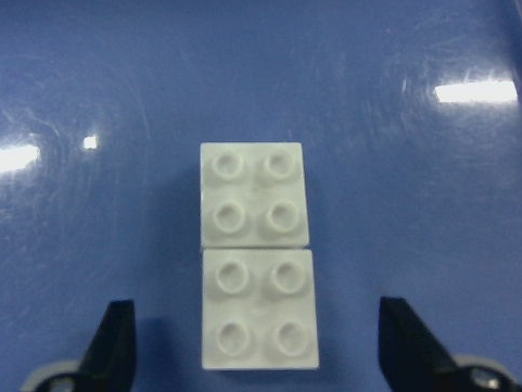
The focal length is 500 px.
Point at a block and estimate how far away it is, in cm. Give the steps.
Position in the image: (257, 290)
Opposite edges: (260, 249), (260, 368)
Apparent span = 368 − 249 = 119 px
Physical span ≈ 3.3 cm
Distance from the camera = focal length × physical span ÷ apparent span = 500 × 3.3 ÷ 119 = 13.9 cm
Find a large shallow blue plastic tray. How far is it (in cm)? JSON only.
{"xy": [72, 29], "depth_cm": 19.2}
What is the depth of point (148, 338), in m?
0.16
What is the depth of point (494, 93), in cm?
19.4
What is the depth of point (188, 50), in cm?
19.2
